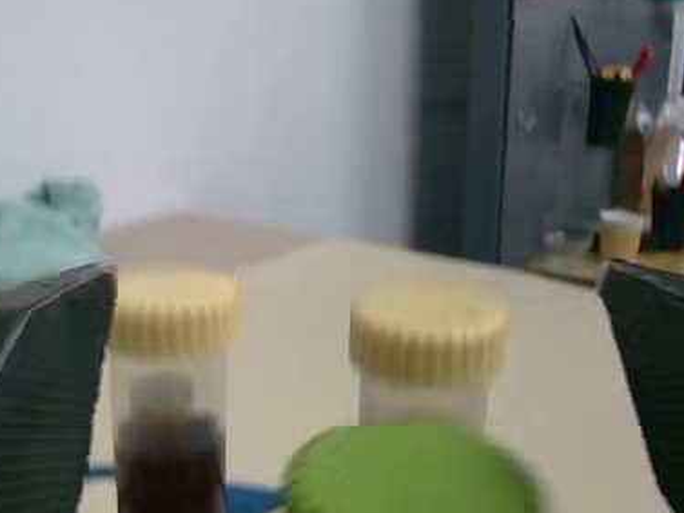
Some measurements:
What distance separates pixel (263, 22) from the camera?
84.3 centimeters
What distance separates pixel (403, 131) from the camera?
114.9 centimeters
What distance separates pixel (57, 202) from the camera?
62.7 centimeters
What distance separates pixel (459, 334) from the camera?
14.5 centimeters
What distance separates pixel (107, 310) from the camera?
9.8 centimeters
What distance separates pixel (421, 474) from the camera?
9.4 centimeters
